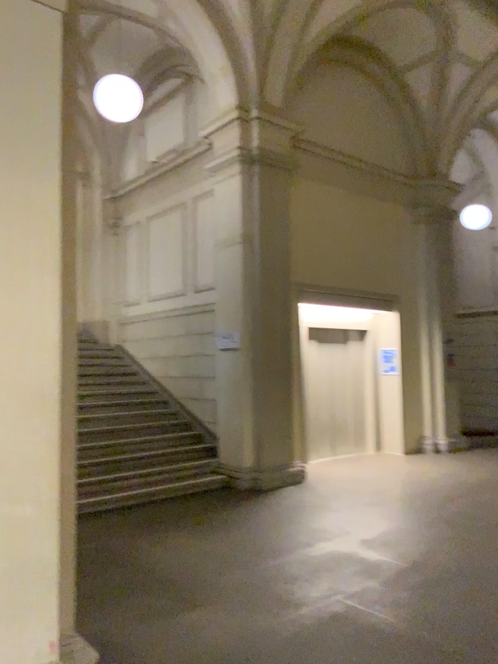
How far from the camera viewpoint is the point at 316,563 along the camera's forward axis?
4129 mm

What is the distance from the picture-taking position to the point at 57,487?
233 centimetres

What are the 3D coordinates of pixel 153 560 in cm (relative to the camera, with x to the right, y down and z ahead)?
(-74, 175, 419)

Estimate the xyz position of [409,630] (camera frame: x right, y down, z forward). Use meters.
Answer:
(0.90, 1.69, 3.10)

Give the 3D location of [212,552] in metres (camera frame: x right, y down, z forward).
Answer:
(-0.29, 1.76, 4.34)

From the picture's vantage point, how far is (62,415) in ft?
7.79

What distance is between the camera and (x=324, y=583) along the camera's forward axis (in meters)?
3.76

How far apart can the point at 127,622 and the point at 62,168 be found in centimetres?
254

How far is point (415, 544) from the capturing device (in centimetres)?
451

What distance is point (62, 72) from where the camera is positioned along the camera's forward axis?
8.17ft

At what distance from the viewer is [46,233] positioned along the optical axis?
238 centimetres

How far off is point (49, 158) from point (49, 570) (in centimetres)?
177

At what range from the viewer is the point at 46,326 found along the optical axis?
2357mm

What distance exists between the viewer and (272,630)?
3.09 meters

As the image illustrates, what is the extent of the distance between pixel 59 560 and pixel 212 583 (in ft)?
5.54
